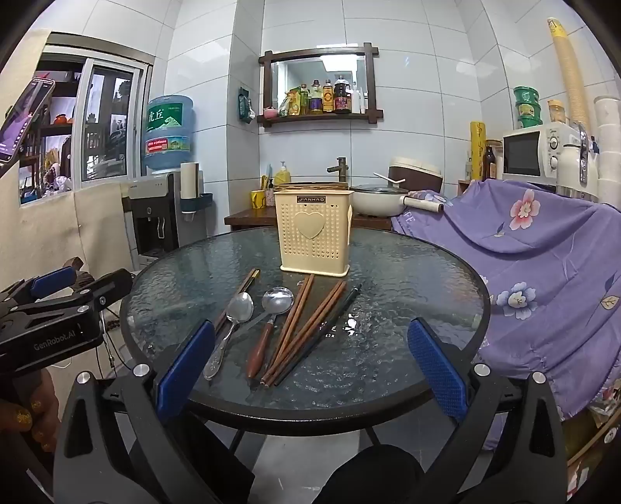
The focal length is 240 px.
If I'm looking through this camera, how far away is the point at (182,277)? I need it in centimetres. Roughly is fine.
~46 cm.

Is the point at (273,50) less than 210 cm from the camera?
Yes.

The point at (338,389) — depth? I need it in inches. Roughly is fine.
~8 in.

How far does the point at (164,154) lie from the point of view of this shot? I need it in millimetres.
~935 mm.

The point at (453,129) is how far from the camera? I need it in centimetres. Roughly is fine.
~116 cm.

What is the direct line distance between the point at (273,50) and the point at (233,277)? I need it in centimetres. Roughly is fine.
~163 cm.

